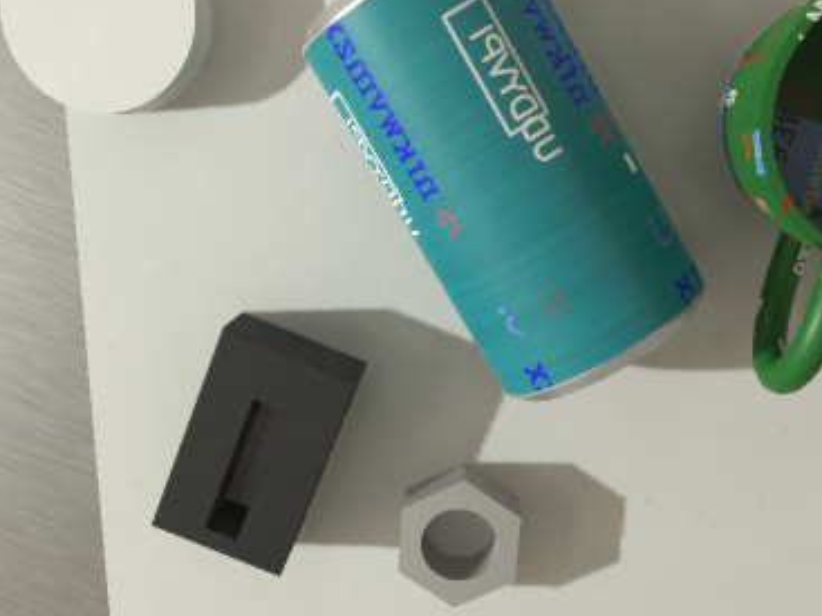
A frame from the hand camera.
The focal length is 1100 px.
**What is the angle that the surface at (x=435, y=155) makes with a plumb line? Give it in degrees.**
65

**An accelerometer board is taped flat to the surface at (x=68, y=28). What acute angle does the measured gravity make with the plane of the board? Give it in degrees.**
90

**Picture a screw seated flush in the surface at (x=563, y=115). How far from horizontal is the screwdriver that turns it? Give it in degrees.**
53

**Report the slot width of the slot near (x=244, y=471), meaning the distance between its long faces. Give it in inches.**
0.4

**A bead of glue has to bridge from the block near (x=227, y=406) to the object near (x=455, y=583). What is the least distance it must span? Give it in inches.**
1.1

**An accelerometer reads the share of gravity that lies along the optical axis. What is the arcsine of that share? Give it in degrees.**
80

